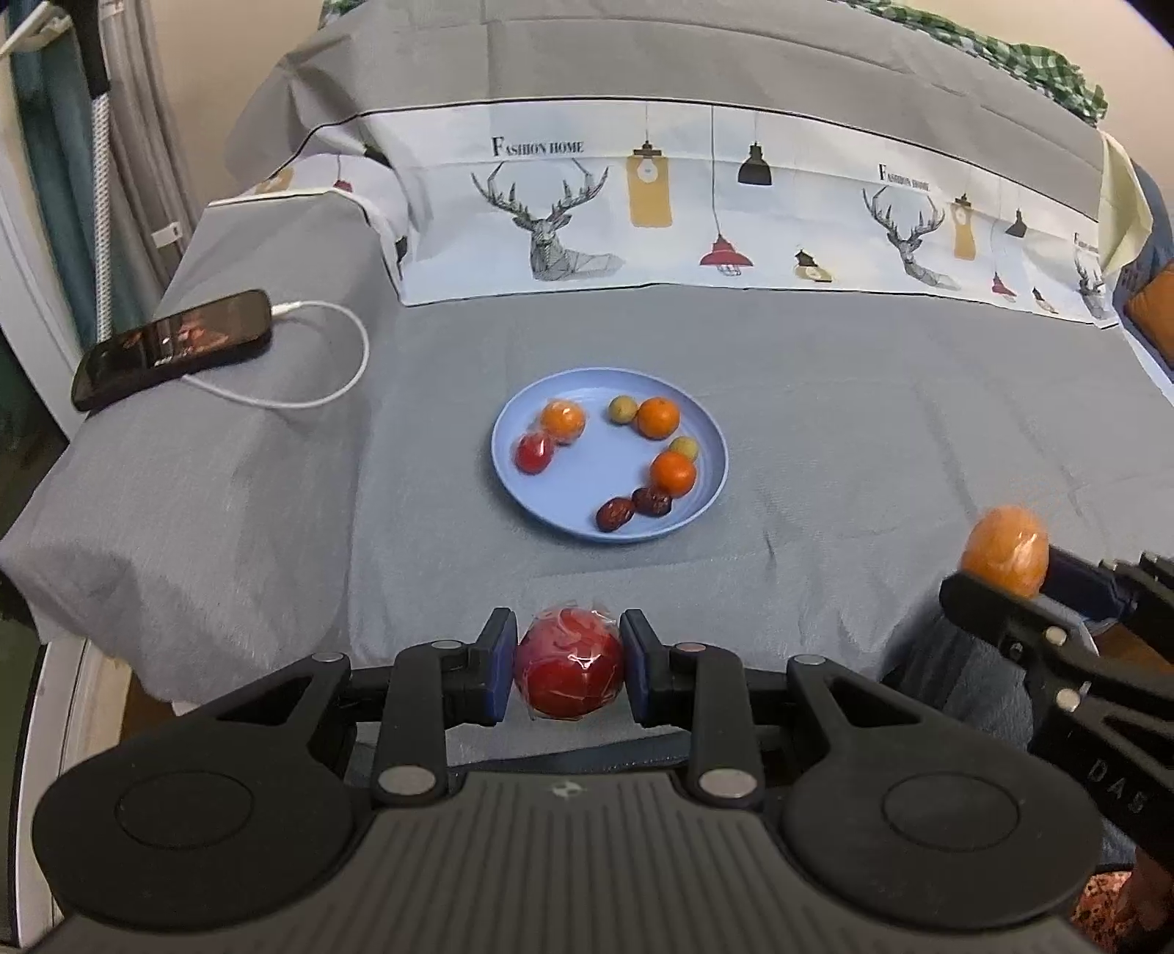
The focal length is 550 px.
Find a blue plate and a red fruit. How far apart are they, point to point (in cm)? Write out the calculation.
Blue plate: at (605, 465), depth ≈ 47.2 cm
Red fruit: at (536, 448), depth ≈ 45.2 cm
Offset across the image ≈ 6.0 cm
Depth offset = 47.2 - 45.2 = 2.0 cm
Straight-line distance = sqrt(offset across the image^2 + depth offset^2) = sqrt(6.0^2 + 2.0^2) = 6.3 cm
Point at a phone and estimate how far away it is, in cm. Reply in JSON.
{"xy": [230, 329], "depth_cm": 31.8}
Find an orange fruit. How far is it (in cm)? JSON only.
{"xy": [1004, 551], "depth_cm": 13.7}
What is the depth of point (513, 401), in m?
0.488
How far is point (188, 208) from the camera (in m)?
0.766
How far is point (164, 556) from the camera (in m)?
0.226
